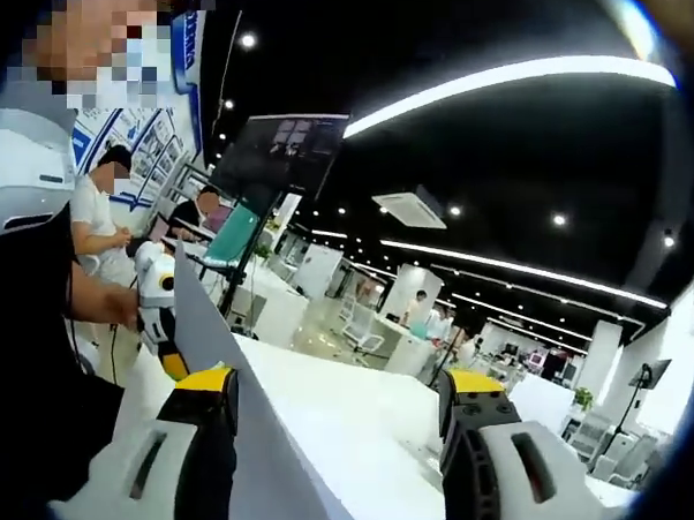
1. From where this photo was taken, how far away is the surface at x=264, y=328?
~211.2 cm.
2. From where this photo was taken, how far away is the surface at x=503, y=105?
~146.7 cm.
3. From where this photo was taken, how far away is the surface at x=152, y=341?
~21.0 cm.
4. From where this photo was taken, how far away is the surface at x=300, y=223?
~545.4 cm.
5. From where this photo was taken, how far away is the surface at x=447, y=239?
~446.6 cm.
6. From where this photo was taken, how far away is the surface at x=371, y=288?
~551.3 cm.
